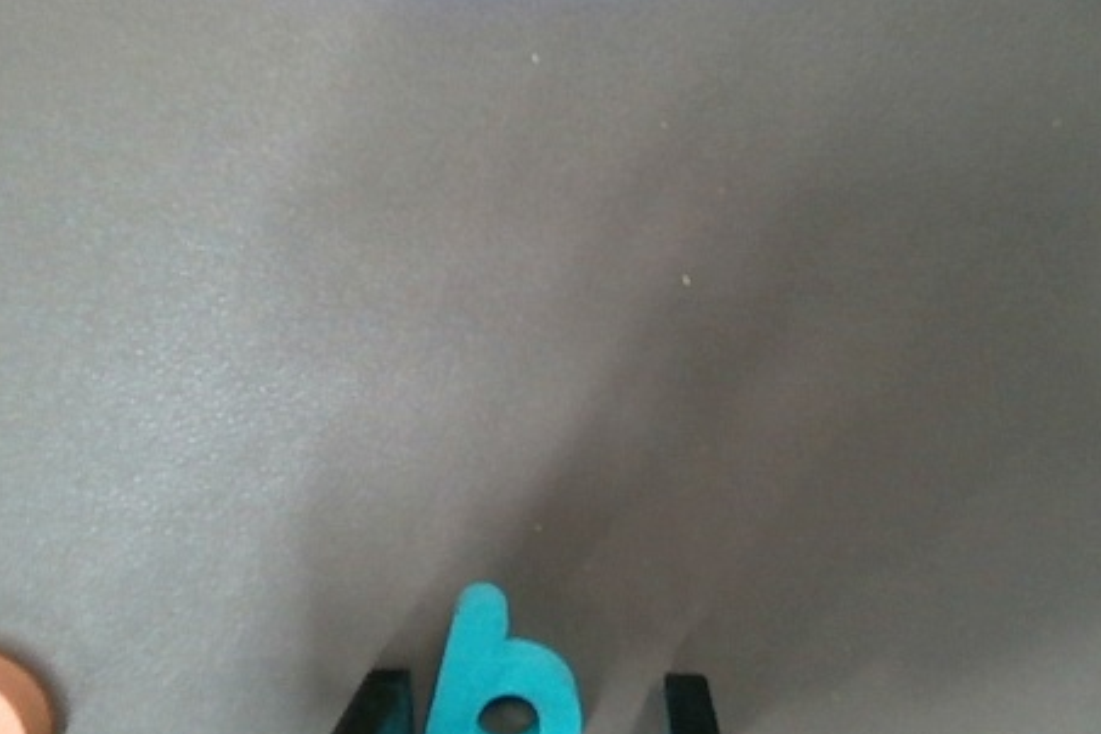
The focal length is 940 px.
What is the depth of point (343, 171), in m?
0.145
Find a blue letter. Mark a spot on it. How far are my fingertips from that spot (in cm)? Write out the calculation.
Where the fingertips would meet: at (544, 727), depth ≈ 16.4 cm
Blue letter: at (489, 667), depth ≈ 14.7 cm
Forward = object depth - fingertip depth = 14.7 - 16.4 = -1.7 cm
Right of the fingertips ≈ -0.7 cm
Down from the fingertips ≈ -1.6 cm
Distance = sqrt(forward^2 + right^2 + down^2) = sqrt((-1.7)^2 + (-0.7)^2 + (-1.6)^2) = 2.4 cm
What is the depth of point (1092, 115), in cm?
15.2
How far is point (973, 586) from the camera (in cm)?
16.2
